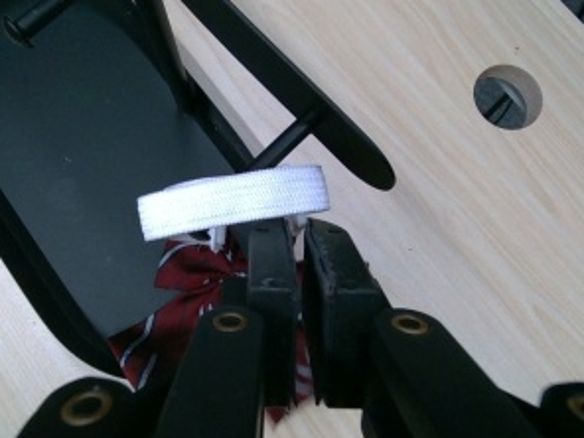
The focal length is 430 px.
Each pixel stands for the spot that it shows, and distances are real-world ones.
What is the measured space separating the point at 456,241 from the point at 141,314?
211mm

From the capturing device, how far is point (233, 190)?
3.51 inches

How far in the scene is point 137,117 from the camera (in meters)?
0.28

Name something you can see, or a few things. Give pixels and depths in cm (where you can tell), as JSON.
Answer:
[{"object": "bow", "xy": [190, 273], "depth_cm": 25.6}, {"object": "white elastic band", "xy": [229, 200]}, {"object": "tray", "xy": [62, 133], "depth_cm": 27.7}]

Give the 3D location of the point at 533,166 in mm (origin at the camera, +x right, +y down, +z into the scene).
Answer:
(166, -36, 311)

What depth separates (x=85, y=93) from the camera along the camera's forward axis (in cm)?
28.4

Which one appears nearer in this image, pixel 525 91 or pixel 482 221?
pixel 482 221

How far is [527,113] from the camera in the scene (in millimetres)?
325

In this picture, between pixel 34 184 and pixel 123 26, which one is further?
pixel 123 26

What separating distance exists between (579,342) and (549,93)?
172 millimetres

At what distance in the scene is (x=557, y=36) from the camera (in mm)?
332

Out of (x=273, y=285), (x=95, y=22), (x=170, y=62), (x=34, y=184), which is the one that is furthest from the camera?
(x=95, y=22)

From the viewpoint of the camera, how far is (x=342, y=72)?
309 mm

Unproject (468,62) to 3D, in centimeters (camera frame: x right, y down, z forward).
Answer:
(12.6, -11.3, 32.1)

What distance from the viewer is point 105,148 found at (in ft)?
0.91

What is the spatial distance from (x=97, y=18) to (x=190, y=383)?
1.037ft

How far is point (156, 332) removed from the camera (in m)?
0.25

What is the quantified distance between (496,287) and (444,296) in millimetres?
35
